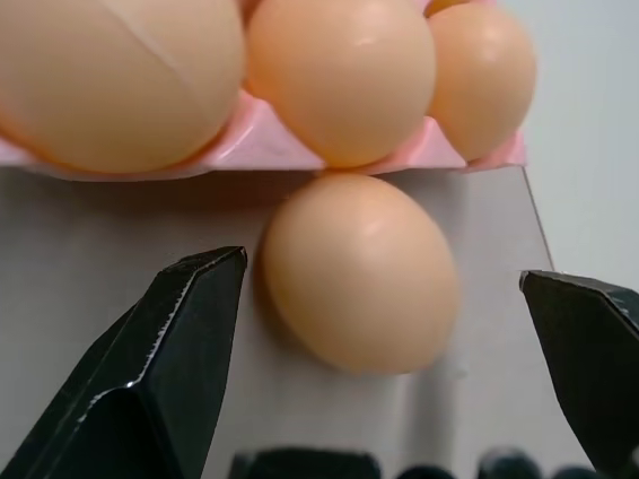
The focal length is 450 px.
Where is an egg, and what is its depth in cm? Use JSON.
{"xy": [359, 270], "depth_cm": 8.8}
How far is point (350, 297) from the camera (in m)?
0.09
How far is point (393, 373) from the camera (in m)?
0.10
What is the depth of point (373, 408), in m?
0.12
